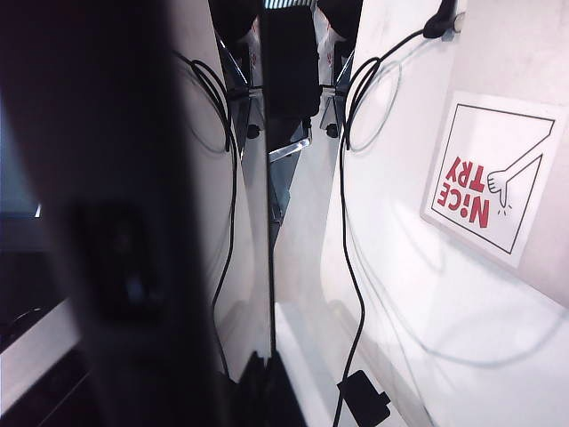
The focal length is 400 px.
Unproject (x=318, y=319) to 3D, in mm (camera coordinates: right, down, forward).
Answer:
(40, 149, 562)

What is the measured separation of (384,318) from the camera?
1.314 feet

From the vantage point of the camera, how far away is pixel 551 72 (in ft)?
0.691

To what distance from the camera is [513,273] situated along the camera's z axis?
0.233 m

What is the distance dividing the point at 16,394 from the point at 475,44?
304 millimetres

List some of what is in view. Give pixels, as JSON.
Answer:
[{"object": "phone", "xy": [116, 223]}]

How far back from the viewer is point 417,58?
0.353 meters

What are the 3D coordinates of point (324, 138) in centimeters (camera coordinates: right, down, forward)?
(18.3, -38.4, 210.2)

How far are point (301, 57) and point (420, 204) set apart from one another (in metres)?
1.298

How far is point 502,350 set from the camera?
0.263 m

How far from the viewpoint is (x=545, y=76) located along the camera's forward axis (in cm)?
21.4

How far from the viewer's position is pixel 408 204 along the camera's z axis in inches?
14.26

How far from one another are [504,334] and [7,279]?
3.015 metres

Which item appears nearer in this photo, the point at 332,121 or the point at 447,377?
the point at 447,377

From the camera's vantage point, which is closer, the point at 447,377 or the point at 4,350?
the point at 4,350

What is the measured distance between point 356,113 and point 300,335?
0.870ft

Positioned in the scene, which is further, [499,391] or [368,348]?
[368,348]

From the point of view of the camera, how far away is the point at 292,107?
4.937ft
